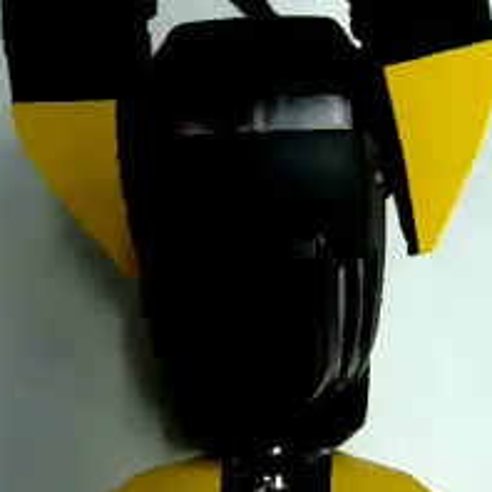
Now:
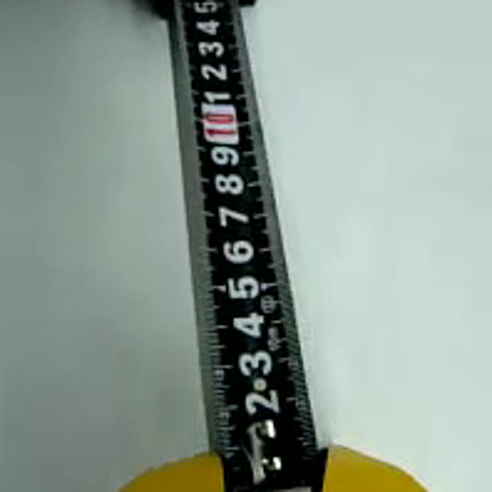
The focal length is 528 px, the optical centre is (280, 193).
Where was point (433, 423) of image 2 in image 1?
out of view
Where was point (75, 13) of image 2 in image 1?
[79, 400]
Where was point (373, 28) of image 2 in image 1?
[482, 481]
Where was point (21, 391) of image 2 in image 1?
out of view
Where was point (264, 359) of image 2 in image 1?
out of view
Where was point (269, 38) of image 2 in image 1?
out of view
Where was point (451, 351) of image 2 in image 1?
out of view
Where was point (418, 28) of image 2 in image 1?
out of view
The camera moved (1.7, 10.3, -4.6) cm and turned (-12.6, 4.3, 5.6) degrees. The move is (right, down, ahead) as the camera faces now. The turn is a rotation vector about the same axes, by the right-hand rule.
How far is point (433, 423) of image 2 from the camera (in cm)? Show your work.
Same point in image 1: out of view, so can't triangulate
Depth ≈ 13.0 cm
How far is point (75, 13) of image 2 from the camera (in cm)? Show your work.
Same point in image 1: (79, 400)
Lens distortion: too large to triangulate
Depth ≈ 18.4 cm
